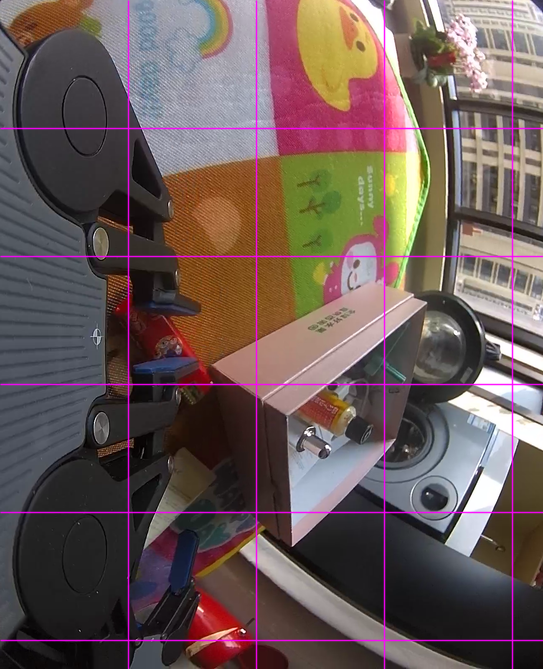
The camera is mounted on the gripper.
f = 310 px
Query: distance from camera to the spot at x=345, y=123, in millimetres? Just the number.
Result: 216
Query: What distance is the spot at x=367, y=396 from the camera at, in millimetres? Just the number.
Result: 371
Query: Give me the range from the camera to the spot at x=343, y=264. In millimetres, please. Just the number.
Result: 275
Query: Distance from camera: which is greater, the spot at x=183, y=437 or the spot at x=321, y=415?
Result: spot at x=321, y=415
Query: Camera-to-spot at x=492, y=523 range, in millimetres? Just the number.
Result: 1162
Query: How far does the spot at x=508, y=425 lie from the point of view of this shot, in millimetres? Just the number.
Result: 1129
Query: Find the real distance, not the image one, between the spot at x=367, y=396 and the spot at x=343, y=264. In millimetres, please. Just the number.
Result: 179
